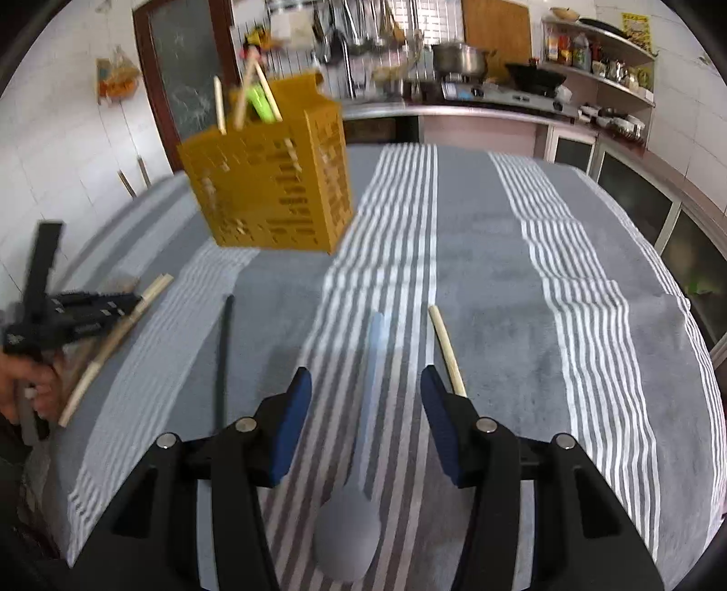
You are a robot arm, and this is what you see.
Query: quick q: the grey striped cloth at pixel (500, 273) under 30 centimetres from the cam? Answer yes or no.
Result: Yes
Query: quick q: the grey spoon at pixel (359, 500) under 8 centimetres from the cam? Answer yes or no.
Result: No
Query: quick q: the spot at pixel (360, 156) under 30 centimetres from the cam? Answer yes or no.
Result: No
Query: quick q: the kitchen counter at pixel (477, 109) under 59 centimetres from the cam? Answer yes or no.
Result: No
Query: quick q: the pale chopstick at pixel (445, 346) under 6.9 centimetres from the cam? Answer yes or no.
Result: No
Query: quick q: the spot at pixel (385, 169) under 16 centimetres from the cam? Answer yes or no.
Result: No
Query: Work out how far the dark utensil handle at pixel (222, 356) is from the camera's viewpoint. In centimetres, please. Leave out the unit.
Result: 18.7
